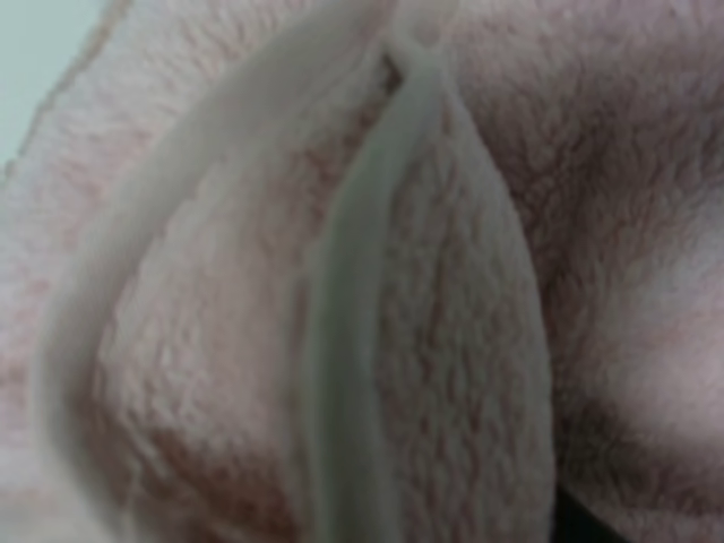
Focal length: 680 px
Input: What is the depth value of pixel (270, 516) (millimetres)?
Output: Pixel (270, 516) sits about 84 millimetres away.
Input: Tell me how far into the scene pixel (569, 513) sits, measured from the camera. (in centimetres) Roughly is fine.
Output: I'd say 8 centimetres.
